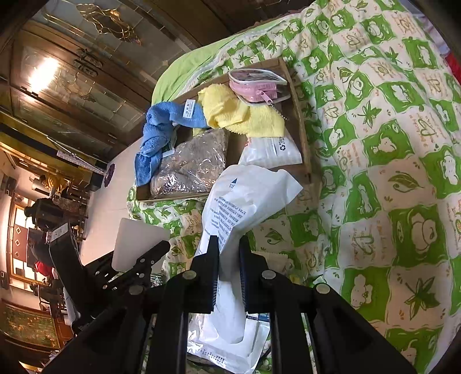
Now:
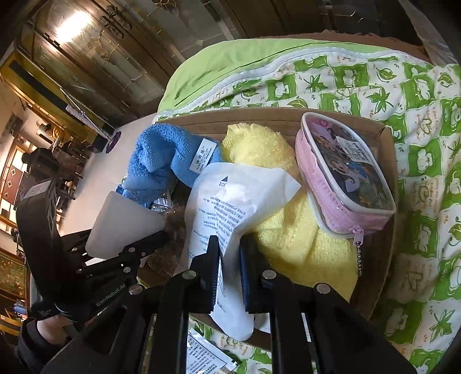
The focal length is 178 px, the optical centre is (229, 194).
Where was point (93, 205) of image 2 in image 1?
[105, 236]
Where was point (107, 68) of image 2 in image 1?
[88, 107]
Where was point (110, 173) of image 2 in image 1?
[114, 202]
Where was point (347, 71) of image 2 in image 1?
[256, 43]
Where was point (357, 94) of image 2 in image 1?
[261, 51]
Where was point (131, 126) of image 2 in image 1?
[122, 154]
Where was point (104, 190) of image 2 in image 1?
[114, 219]
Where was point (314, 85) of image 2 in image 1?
[242, 59]
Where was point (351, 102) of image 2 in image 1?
[258, 56]
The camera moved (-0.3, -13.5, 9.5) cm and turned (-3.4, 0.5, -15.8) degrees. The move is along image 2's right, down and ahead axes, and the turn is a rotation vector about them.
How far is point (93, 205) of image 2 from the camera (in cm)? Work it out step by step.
Match in image 1: (105, 236)
Lens distortion: too large to triangulate
Depth by eye ≈ 146.1 cm
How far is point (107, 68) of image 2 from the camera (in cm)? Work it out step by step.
Match in image 1: (88, 107)
Lens distortion: too large to triangulate
Depth by eye ≈ 95.0 cm
